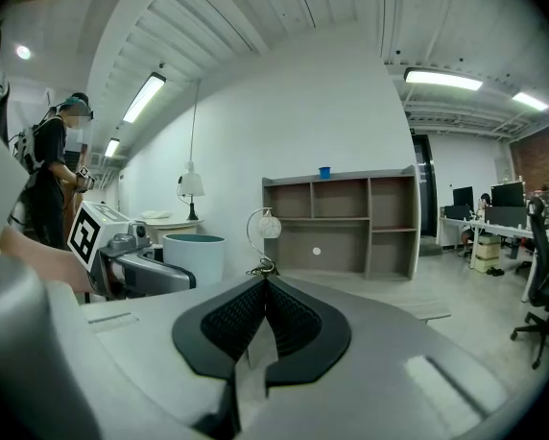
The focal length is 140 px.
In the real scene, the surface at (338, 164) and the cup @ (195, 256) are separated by nine hundred twenty-eight millimetres, point to point.
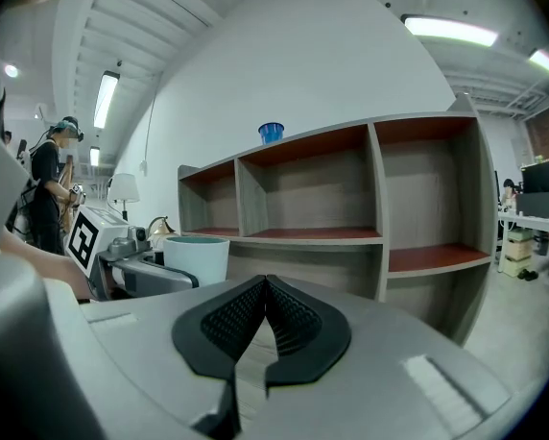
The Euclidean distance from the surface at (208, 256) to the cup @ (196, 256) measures thirteen millimetres.
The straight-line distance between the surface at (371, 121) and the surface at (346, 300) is two hundred ninety-two millimetres.
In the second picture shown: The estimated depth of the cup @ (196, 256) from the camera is one hundred forty millimetres.
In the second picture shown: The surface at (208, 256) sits one hundred forty-eight millimetres from the camera.
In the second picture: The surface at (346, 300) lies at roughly sixty-eight millimetres from the camera.
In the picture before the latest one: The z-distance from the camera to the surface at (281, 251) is one thousand thirty-five millimetres.
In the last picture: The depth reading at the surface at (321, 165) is three hundred seventy-seven millimetres.
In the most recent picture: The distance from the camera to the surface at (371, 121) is two hundred two millimetres.
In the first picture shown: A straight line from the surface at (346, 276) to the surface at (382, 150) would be seven hundred eighty-eight millimetres long.
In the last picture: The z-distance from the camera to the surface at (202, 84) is five hundred eighty-nine millimetres.
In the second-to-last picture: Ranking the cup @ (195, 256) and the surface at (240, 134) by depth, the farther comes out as the surface at (240, 134).
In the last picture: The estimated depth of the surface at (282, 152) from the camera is three hundred forty millimetres.
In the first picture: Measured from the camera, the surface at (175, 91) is one thousand three hundred seventy-three millimetres away.
